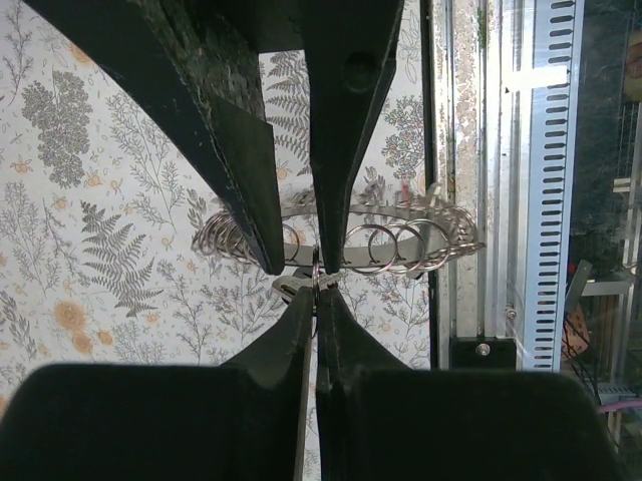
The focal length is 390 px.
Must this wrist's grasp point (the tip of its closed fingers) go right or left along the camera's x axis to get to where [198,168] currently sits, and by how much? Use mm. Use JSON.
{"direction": "left", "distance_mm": 30}

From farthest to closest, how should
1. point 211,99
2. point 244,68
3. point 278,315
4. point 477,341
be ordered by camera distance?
point 278,315 → point 477,341 → point 244,68 → point 211,99

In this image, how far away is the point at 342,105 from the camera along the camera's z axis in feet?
0.284

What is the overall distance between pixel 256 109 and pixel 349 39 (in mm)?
58

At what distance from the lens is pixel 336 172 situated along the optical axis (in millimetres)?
103

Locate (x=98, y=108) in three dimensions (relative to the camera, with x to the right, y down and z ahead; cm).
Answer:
(-25.0, -15.3, 43.1)

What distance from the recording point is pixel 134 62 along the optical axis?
3.06 inches

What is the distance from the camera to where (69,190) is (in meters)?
0.464

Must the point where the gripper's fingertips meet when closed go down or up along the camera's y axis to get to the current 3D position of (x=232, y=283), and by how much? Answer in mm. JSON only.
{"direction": "down", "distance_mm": 26}

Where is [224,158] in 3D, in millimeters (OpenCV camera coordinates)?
(-26, -23, 101)

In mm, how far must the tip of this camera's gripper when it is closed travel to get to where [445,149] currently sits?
292

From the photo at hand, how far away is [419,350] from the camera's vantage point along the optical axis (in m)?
0.451

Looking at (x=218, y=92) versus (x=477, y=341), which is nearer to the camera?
(x=218, y=92)

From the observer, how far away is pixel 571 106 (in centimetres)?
35.9

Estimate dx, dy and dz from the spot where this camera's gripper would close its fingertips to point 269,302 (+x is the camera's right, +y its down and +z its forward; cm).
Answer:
(-6.0, 4.8, 31.4)

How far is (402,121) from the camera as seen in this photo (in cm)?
38.7

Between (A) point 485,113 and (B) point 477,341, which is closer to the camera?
(A) point 485,113

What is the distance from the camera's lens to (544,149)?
373mm

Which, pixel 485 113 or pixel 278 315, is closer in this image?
pixel 485 113

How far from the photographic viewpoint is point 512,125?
37.2 centimetres

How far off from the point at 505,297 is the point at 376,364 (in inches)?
15.37

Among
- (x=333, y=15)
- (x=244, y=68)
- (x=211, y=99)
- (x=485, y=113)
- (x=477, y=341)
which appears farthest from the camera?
(x=477, y=341)

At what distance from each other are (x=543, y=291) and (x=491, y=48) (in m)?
0.249

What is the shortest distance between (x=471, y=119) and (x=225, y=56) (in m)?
0.332

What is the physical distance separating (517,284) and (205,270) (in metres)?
0.351

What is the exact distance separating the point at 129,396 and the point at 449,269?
1.373 ft

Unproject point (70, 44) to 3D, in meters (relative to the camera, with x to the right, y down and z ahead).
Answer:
(-0.273, -0.217, 0.416)
